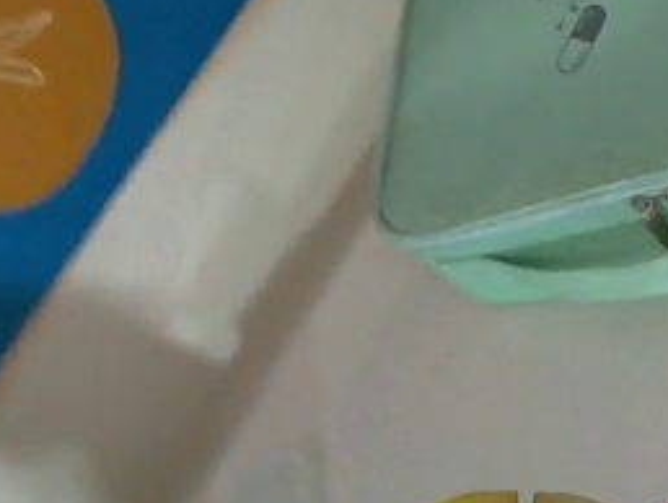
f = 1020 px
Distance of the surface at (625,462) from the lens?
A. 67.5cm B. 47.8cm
B
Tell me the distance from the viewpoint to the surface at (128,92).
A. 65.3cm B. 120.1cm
A
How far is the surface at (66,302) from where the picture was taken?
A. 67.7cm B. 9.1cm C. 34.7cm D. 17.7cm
A
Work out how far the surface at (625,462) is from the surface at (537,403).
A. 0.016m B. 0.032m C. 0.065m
C
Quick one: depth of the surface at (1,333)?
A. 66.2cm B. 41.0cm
A
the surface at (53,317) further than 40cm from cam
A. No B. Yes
B
